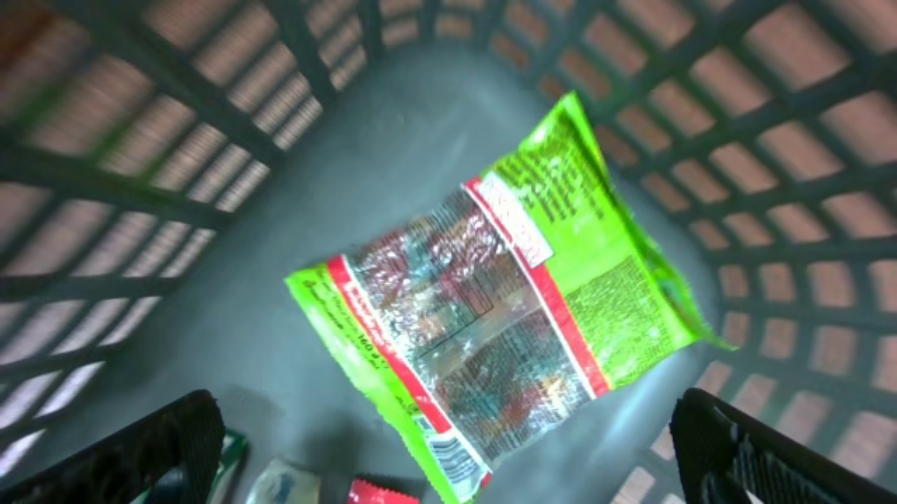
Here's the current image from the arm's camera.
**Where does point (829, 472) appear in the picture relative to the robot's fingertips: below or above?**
Point (829, 472) appears below the robot's fingertips in the picture.

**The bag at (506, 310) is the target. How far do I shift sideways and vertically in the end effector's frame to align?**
Move 2.9 cm right and 5.3 cm down.

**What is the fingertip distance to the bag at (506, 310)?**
I estimate 13.5 cm.

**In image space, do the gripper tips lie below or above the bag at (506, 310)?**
The gripper tips appear below the bag at (506, 310) in the photo.

